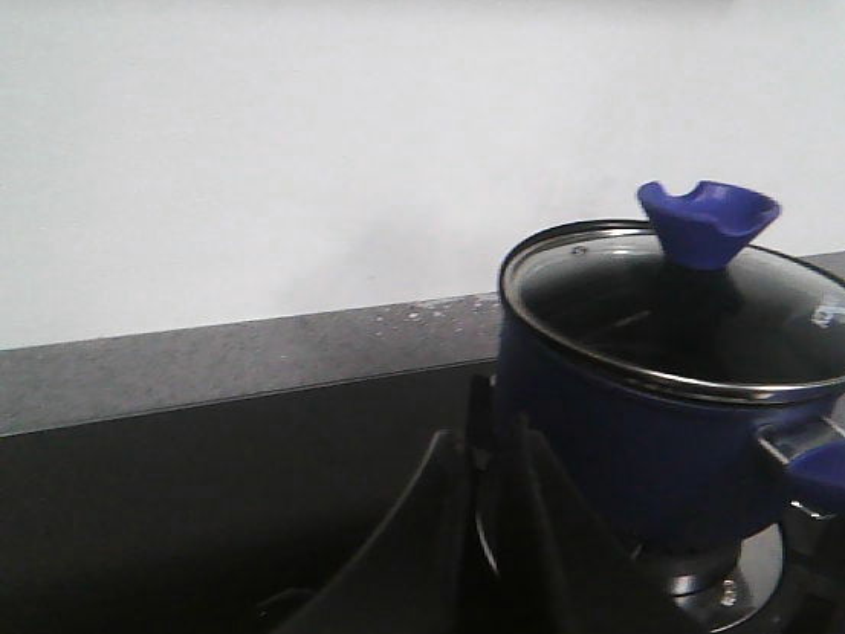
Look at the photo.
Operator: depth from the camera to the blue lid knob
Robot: 300 millimetres
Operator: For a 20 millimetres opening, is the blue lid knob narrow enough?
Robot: no
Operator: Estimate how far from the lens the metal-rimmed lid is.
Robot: 328 millimetres
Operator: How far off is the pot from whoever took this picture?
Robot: 290 millimetres
